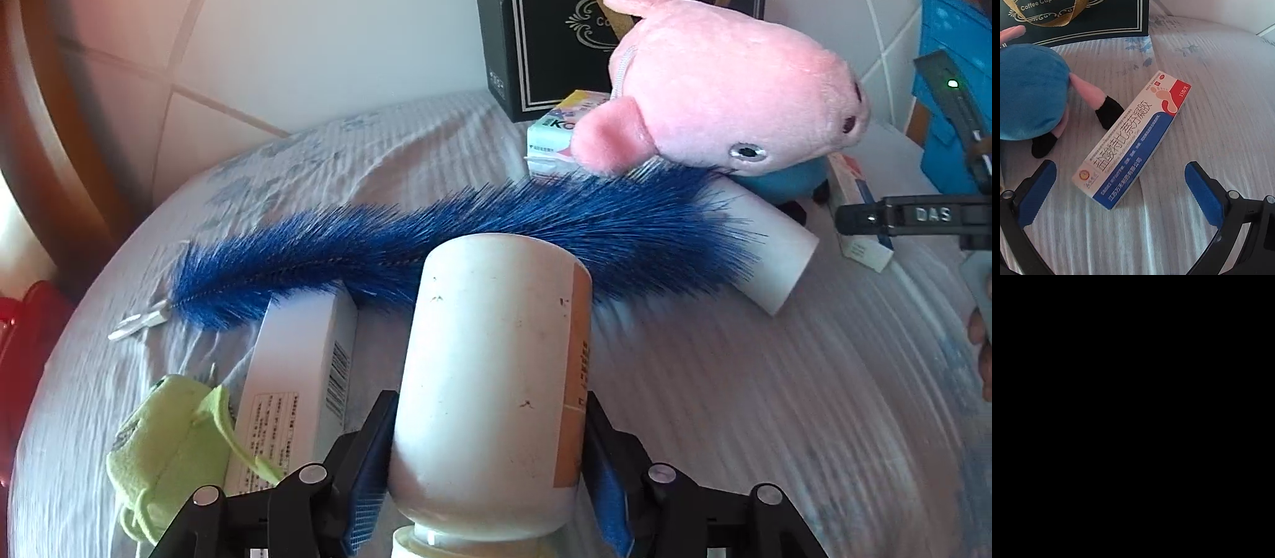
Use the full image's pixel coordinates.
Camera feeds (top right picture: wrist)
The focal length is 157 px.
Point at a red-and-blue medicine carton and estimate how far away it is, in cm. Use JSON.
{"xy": [1132, 140], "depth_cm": 11.9}
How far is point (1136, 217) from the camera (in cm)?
10.8
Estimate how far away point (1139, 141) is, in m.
0.118
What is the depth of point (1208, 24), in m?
0.278
